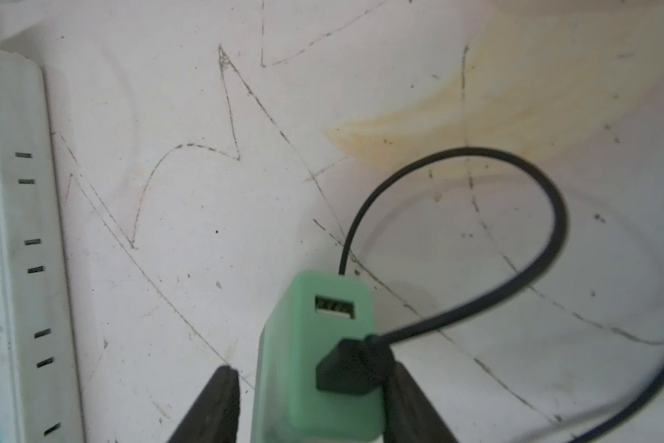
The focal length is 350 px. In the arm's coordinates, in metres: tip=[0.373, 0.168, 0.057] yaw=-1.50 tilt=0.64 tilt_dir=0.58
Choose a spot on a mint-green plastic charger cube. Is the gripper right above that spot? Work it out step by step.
Mint-green plastic charger cube: pixel (291, 363)
Going straight down, the gripper lands at: (307, 384)
Gap right in the image: about 0.002 m
Gap up in the image: about 0.010 m
Image right, in the arm's axes = (cos(yaw), sin(yaw)) = (cos(-1.50), sin(-1.50)) = (0.071, -0.997)
Image up, in the arm's axes = (-sin(yaw), cos(yaw)) = (0.997, 0.071)
Move = gap right * image right + gap up * image up = 0.002 * (0.071, -0.997) + 0.010 * (0.997, 0.071) = (0.010, -0.001) m
Goal = tip + move = (0.373, 0.168) + (0.010, -0.001) = (0.383, 0.167) m
Distance to move = sqrt(0.010^2 + (-0.001)^2) = 0.010 m
Lined up (within 0.02 m)? 0.010 < 0.02, so yes
